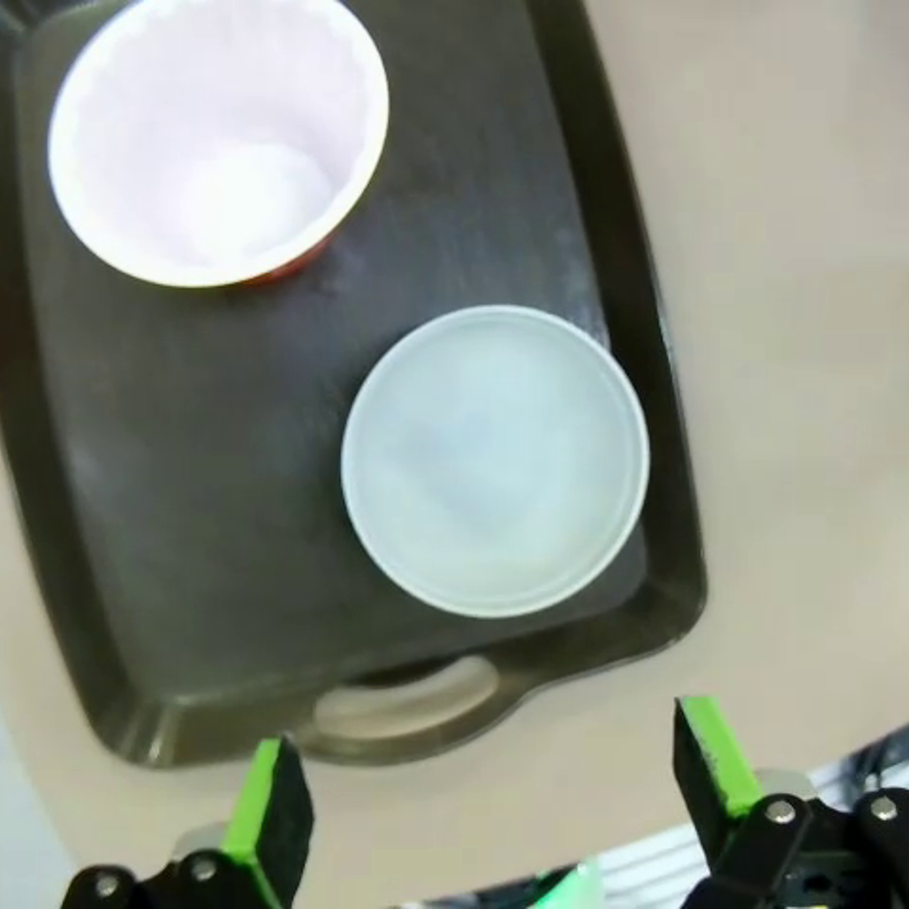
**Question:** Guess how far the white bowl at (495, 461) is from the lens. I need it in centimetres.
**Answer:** I'd estimate 27.8cm.

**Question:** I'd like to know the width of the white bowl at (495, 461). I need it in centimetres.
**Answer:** 11.3cm

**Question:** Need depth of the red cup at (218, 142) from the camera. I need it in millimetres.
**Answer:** The camera is 240mm from the red cup at (218, 142).

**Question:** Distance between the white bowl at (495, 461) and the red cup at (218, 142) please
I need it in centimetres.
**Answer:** Somewhere around 17.1cm.

